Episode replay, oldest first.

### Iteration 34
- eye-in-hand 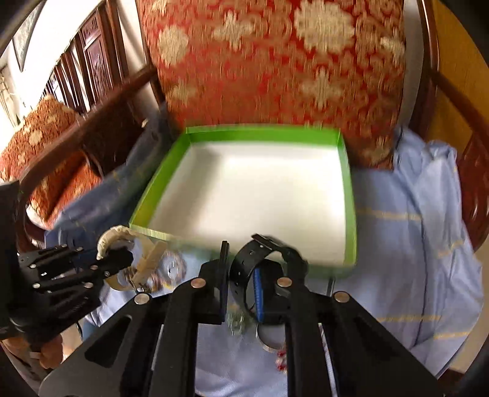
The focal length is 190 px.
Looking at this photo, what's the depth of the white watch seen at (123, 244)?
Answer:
5.6 in.
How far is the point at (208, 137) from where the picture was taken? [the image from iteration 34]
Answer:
12.8 in.

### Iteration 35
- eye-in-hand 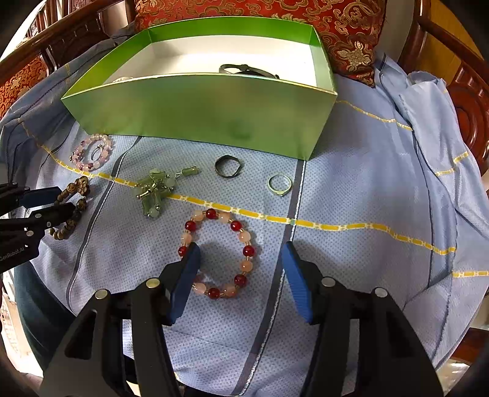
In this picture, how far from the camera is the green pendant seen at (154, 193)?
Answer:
5.4 in.
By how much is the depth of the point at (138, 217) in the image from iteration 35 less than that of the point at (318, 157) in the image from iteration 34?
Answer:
6.0 in.

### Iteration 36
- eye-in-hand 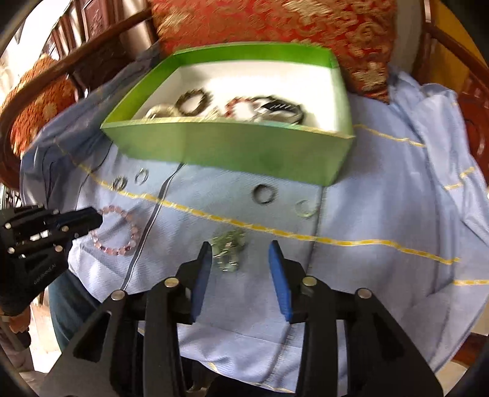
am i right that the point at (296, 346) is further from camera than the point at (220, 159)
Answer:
No.
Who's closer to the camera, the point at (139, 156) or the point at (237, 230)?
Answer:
The point at (237, 230).
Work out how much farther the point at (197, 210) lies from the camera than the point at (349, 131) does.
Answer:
2.8 in.

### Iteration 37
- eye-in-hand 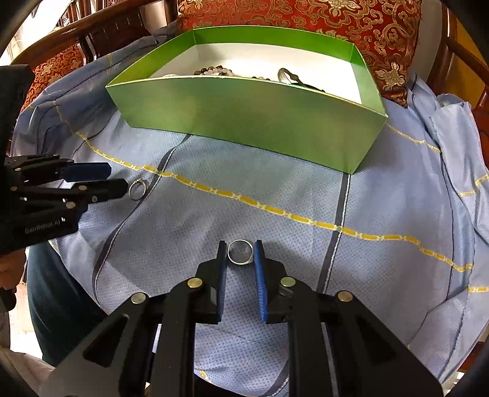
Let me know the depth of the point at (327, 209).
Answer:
5.6 in.
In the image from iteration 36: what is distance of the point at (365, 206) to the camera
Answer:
6.4 in.
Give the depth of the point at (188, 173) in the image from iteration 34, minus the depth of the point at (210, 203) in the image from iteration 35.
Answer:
7.3 in.
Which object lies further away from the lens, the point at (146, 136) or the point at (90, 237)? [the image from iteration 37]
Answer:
The point at (146, 136).
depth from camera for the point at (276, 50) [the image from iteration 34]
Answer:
7.3 in.
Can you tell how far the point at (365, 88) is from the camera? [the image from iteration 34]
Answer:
7.1 in.
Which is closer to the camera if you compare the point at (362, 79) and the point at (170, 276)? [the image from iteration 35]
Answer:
The point at (170, 276).
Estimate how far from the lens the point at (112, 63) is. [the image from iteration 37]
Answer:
7.3 in.
